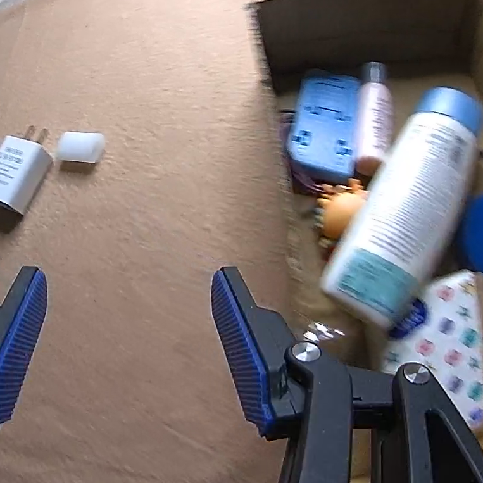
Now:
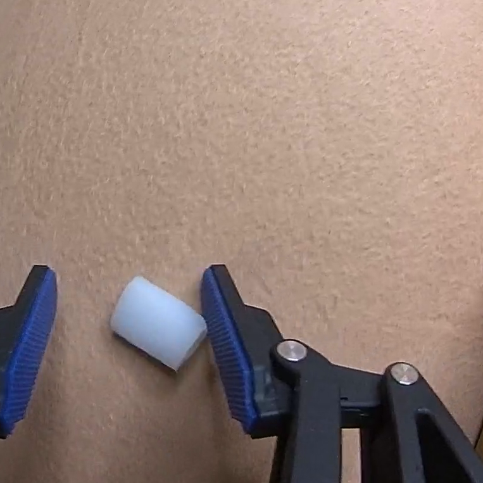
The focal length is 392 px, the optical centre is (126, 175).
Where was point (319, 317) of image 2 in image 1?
[152, 134]
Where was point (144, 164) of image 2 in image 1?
[67, 100]
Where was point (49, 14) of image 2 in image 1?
[21, 54]
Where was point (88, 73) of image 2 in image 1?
[41, 73]
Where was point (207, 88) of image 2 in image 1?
[94, 65]
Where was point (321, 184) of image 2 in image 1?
[146, 85]
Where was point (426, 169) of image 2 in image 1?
[199, 66]
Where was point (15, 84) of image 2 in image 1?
[5, 86]
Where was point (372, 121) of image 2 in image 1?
[169, 57]
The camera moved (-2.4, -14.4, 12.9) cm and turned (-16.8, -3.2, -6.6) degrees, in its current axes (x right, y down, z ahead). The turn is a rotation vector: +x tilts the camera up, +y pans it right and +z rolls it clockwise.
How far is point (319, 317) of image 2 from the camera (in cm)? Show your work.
Same point in image 1: (152, 134)
Lens distortion: too large to triangulate
Estimated depth ≈ 11.0 cm
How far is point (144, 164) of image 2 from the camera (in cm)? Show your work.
Same point in image 1: (67, 100)
Lens distortion: small
Without the rotation = (67, 100) rotated by (16.8, 3.2, 6.6) degrees = (101, -35)
Shift in y = -35 − 164 = -199 px
Pixels from centre = -35 − 175 = -210 px
Depth = (focal length × move down − pixels from centre × move ahead) / shift = (392 × (-14.4) − (-210) × 12.9) / (-199) = (-5644.8 − (-2709)) / (-199) = -2935.8 / (-199) = 14.8 cm
